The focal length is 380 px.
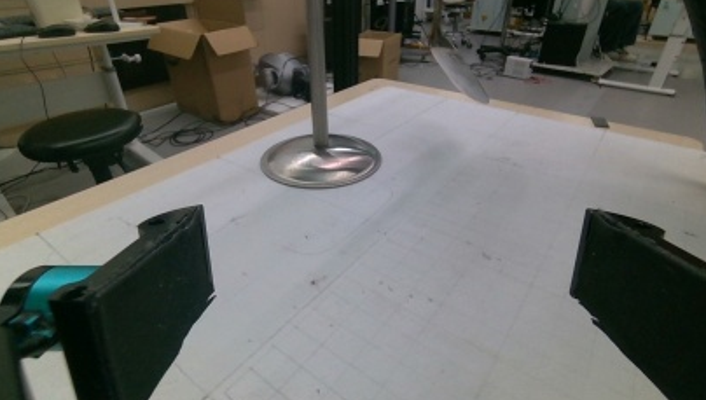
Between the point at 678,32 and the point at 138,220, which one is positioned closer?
the point at 138,220

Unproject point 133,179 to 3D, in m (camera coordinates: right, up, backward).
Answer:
(-0.259, 0.025, -0.444)

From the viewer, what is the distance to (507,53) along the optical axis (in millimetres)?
3597

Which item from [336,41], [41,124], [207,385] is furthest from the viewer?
[336,41]

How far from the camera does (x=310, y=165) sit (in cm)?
44.8

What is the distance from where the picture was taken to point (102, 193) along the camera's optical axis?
1.365 feet

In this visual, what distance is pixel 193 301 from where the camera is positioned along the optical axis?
0.260 ft

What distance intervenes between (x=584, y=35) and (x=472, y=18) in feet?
3.953

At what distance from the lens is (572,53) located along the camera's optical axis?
323.9cm

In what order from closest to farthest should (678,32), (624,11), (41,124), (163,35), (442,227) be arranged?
(442,227) < (41,124) < (163,35) < (678,32) < (624,11)

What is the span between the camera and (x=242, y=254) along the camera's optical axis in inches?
12.62

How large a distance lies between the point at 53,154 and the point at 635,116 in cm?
312.9

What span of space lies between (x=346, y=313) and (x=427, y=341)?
57 millimetres

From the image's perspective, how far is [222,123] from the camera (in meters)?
2.273

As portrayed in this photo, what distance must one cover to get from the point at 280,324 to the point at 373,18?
12.315 ft

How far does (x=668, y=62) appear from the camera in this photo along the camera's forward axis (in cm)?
294.8

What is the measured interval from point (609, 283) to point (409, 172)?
1.240 ft

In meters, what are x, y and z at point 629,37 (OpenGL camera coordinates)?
(2.507, 1.472, -3.404)

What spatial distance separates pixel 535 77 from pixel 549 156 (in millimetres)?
3381

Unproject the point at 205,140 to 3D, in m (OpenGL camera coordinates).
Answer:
(-0.809, 0.326, -2.065)

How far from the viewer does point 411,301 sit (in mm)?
275

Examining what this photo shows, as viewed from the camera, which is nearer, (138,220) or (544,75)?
(138,220)

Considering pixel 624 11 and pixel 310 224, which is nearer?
pixel 310 224
